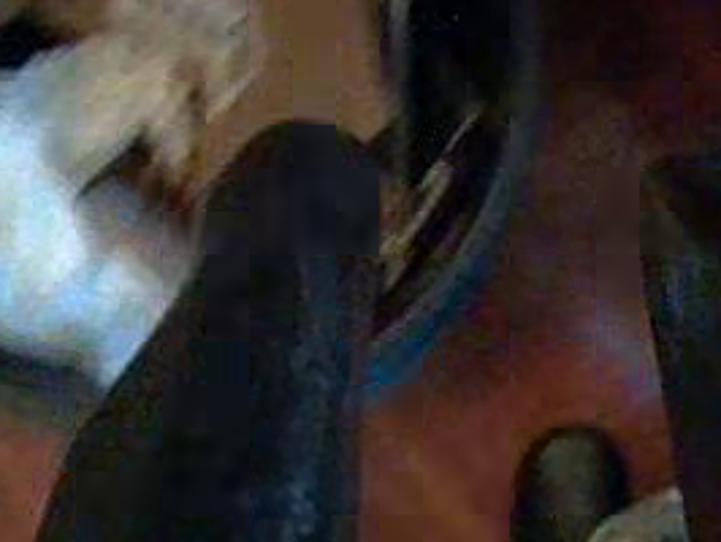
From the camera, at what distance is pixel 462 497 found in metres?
0.66

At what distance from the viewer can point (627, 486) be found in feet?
2.10

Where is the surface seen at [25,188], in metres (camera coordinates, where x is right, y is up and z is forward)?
(-0.137, 0.035, 0.453)

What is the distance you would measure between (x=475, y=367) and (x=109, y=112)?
0.26m

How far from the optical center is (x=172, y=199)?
55.0 centimetres

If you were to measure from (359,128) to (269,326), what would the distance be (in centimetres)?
37.2

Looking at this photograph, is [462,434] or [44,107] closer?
[44,107]

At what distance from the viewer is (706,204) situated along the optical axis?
0.09m

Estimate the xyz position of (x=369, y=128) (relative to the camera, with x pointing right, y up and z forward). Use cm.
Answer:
(0.4, 5.7, 43.2)

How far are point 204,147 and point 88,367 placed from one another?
138mm

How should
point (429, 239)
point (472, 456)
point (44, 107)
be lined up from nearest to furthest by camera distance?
point (429, 239)
point (44, 107)
point (472, 456)

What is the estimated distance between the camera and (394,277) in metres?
0.42

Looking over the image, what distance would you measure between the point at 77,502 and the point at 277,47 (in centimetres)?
44.1

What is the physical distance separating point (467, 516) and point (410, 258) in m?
0.29

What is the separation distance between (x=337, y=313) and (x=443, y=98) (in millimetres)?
380

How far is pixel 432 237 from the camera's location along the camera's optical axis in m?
0.41

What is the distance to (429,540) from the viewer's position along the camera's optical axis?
26.17 inches

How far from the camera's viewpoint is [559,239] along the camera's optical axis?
2.139ft

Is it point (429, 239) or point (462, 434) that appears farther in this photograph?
point (462, 434)

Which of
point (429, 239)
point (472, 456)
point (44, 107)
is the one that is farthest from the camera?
point (472, 456)

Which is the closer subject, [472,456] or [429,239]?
[429,239]

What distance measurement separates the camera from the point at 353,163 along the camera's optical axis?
0.310 ft

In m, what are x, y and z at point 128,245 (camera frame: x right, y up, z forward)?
(-0.097, 0.012, 0.469)
